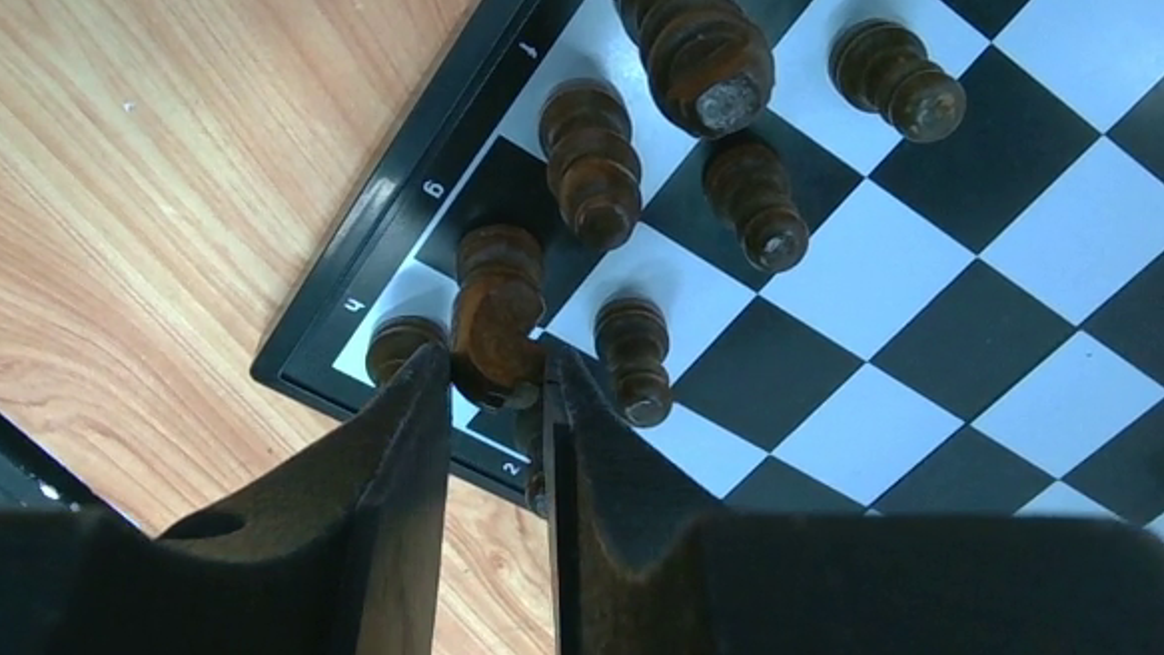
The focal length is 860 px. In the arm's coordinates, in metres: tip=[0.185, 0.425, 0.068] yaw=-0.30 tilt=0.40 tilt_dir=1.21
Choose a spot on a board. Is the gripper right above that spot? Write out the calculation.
Board: at (1067, 334)
Spot straight below the gripper: (498, 363)
Offset right in the picture ≈ 0.121 m
Offset up in the picture ≈ -0.013 m, after correcting for the viewing angle (in raw pixels, the point is above the landing spot)
Picture right, in the arm's axes = (cos(yaw), sin(yaw)) = (cos(-0.30), sin(-0.30)) = (0.955, -0.296)
Picture up, in the arm's axes = (-sin(yaw), cos(yaw)) = (0.296, 0.955)
Move = offset right × picture right + offset up × picture up = 0.121 × (0.955, -0.296) + (-0.013) × (0.296, 0.955) = (0.112, -0.048) m
Target = tip + move = (0.185, 0.425) + (0.112, -0.048) = (0.297, 0.377) m
Distance to move = √(0.112² + (-0.048)²) = 0.122 m
Lined up (within 0.02 m)? 0.122 ≥ 0.02, so no
